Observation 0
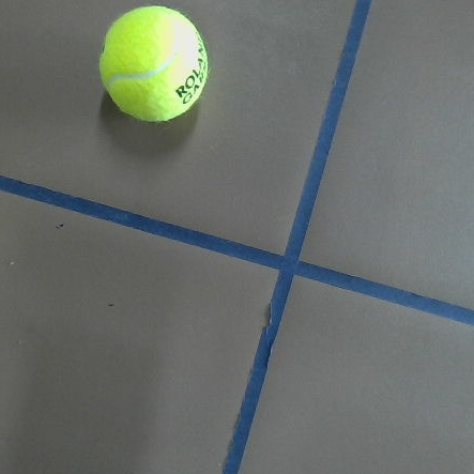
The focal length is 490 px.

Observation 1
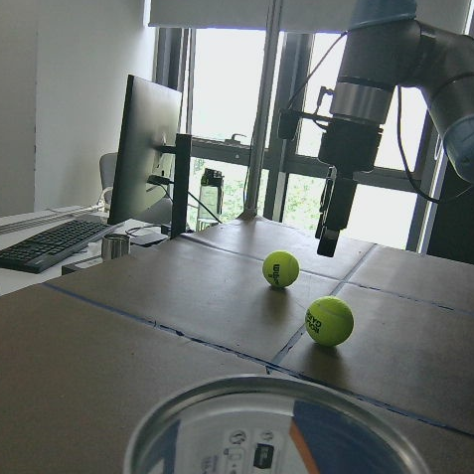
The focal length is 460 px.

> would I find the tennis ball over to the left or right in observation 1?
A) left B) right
B
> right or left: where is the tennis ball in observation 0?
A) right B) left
B
